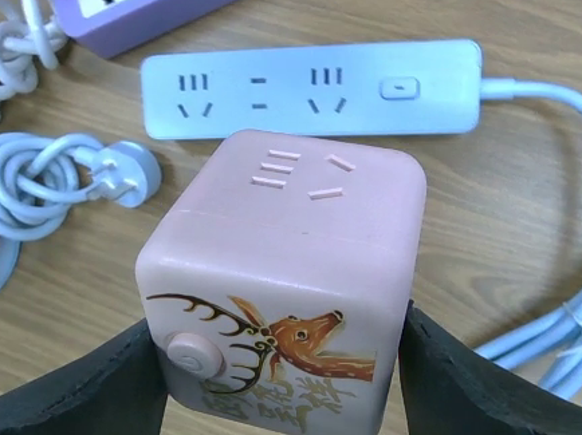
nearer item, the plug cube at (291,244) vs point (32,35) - the plug cube at (291,244)
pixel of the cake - no cake visible
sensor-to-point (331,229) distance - 4.4 inches
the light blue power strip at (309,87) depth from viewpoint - 10.6 inches
